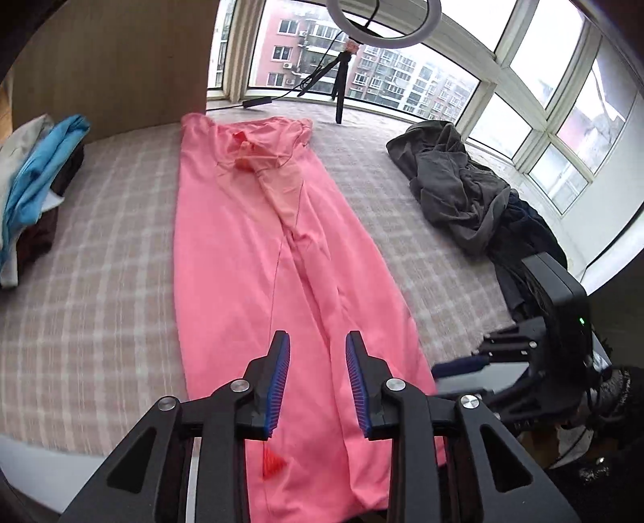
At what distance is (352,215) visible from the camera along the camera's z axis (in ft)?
1.00

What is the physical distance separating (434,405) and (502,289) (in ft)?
1.16

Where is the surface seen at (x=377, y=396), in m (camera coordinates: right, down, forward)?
(0.020, 0.042, 0.073)

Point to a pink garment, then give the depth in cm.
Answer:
(250,281), 22.5 cm

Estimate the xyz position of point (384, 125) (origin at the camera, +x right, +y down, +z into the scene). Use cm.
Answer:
(18.7, -41.1, 59.0)

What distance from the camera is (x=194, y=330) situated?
0.18 metres

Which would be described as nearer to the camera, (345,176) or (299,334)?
(299,334)

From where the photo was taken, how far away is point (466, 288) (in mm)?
297

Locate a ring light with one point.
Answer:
[382,24]

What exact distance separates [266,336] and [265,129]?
352 mm

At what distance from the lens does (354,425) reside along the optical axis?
17.0 centimetres

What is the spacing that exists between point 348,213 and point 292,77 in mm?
505

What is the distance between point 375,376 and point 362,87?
0.79m

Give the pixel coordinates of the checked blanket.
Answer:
[100, 281]

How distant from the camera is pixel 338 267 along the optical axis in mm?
257

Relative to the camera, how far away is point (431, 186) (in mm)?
356

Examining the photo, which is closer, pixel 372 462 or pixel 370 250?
pixel 372 462

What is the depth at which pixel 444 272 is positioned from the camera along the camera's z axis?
0.30 m

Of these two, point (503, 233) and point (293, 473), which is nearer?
point (293, 473)

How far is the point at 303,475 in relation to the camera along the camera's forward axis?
142 mm
